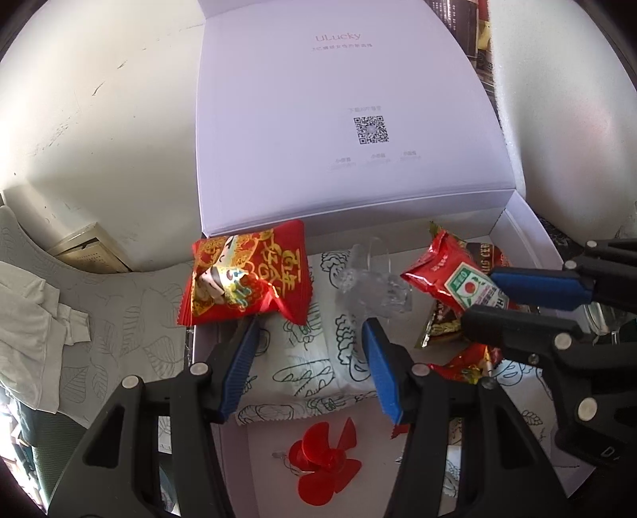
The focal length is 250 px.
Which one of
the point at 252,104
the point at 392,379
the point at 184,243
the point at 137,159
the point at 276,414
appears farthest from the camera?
the point at 184,243

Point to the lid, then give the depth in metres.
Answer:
(342,116), 0.131 metres

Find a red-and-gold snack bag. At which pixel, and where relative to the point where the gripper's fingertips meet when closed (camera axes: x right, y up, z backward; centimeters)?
(247,275), offset (-2.7, 2.6, 2.7)

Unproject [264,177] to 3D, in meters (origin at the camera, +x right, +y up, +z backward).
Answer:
(-0.027, 0.045, -0.135)

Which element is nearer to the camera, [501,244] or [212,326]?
[212,326]

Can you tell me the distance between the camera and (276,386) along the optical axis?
10.4cm

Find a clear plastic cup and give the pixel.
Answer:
(372, 285)

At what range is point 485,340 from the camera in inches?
3.07

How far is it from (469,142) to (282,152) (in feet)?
0.413

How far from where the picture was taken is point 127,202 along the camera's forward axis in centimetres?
42.8

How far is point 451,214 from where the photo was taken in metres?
0.147

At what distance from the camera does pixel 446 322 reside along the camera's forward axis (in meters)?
0.117

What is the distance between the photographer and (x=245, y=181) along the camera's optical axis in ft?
0.444

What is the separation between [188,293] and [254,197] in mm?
65

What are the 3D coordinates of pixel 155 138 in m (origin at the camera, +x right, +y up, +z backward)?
(-0.273, 0.206, -0.328)

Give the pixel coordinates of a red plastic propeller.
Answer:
(327,466)

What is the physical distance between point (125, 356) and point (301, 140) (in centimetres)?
62.2

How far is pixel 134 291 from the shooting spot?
0.536 metres

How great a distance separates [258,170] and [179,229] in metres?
0.480

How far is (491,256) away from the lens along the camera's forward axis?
10.7cm
